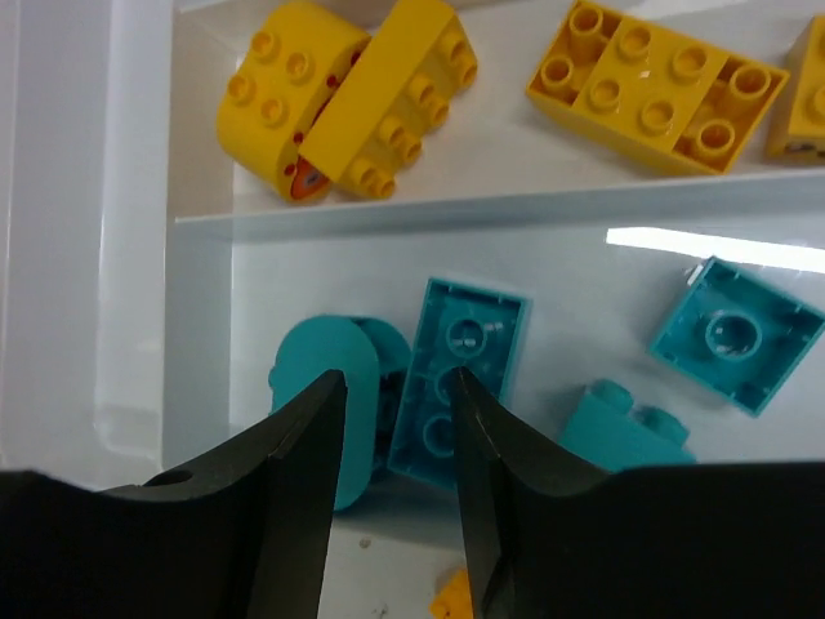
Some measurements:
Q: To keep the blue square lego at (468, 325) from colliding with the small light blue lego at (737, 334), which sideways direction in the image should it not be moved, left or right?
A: Right
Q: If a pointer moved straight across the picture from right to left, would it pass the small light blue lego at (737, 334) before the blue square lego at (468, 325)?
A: Yes
